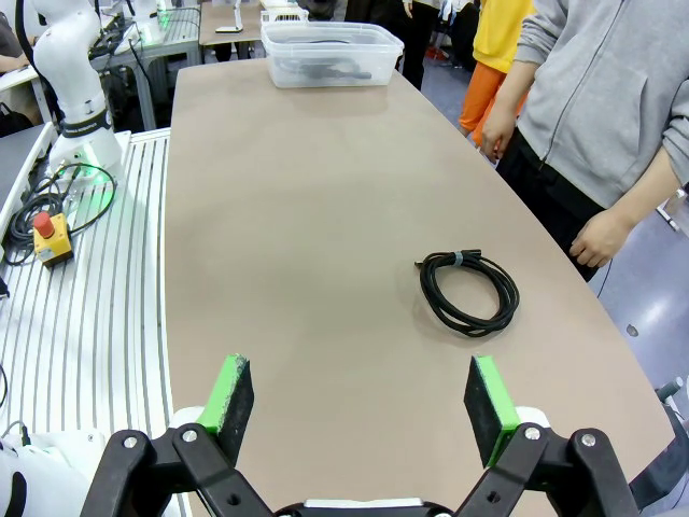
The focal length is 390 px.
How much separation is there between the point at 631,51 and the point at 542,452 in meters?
0.737

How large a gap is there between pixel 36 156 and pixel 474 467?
1169mm

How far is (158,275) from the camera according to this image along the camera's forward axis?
646mm

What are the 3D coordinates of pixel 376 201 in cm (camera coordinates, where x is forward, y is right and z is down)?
(60.2, 4.5, -10.2)

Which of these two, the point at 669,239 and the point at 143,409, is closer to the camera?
the point at 143,409

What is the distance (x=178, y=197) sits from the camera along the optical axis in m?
0.567

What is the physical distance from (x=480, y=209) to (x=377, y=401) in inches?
15.02

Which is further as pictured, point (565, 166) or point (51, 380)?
point (565, 166)

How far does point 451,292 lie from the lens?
1.642ft

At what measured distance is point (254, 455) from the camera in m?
0.341

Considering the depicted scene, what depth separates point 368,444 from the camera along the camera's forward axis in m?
0.361

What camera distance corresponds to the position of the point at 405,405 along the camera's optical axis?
39.3cm

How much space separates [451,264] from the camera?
516mm

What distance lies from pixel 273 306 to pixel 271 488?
21.2 cm

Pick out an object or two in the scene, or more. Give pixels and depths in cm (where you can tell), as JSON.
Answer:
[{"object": "coiled cable", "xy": [470, 292]}, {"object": "emergency stop button", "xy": [48, 231], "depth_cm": 58.3}]

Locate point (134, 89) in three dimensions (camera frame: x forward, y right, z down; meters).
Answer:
(2.093, -1.388, -1.156)

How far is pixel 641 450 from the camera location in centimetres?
36.0

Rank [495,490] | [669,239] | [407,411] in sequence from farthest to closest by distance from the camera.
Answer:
[669,239] → [407,411] → [495,490]
